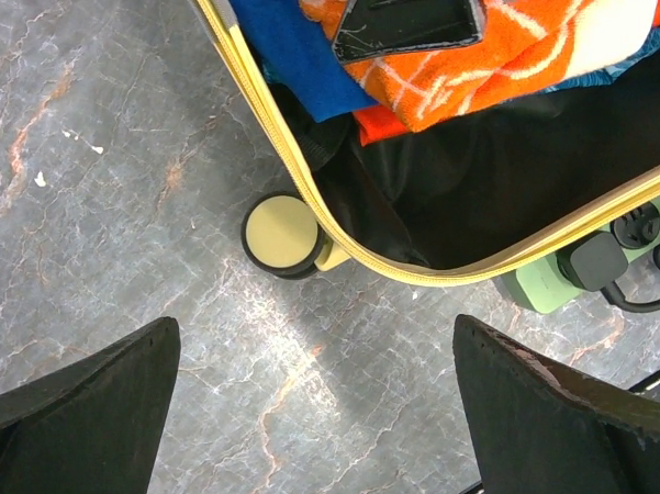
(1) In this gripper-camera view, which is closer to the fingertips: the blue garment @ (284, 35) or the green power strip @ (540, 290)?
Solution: The blue garment
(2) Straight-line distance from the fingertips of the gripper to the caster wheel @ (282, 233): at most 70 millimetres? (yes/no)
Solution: No
